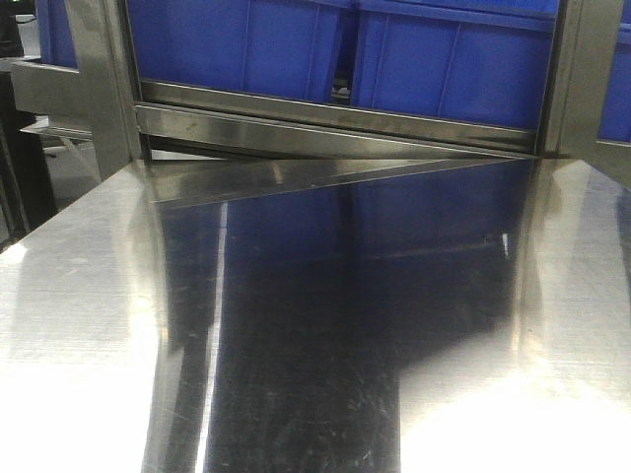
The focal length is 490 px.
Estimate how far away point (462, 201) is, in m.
0.776
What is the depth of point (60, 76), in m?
0.713
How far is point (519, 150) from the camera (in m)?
0.716
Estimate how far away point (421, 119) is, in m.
0.722
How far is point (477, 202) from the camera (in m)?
0.782
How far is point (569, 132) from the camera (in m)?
0.650
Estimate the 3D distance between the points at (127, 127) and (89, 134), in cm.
12.7
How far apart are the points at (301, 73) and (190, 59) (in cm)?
17.0
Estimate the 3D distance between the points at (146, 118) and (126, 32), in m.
0.119
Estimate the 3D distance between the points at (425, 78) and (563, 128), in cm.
20.3
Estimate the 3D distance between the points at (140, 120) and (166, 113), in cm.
3.7
